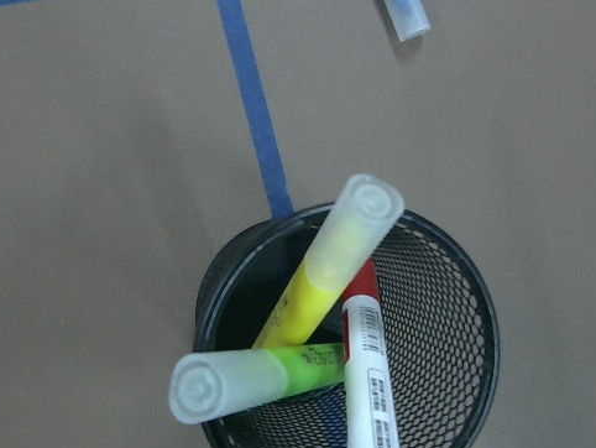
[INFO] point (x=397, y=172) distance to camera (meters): 0.264
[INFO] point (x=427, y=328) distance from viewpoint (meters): 0.206
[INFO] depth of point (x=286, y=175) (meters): 0.253
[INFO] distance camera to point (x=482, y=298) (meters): 0.171
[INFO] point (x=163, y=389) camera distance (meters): 0.243
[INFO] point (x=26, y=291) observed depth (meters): 0.232
